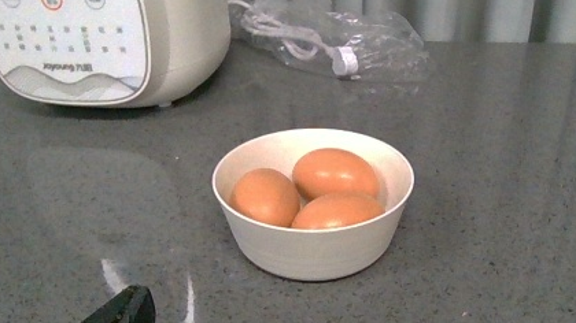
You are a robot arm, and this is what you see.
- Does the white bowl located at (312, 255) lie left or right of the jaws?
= left
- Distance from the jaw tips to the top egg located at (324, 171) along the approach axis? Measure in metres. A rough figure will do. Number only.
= 0.22
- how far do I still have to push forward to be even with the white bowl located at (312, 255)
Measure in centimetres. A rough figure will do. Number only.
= 15
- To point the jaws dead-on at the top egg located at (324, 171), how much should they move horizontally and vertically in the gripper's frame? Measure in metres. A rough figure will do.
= left 0.01, down 0.10
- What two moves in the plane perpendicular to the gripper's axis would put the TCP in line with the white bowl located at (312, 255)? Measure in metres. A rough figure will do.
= left 0.01, down 0.11
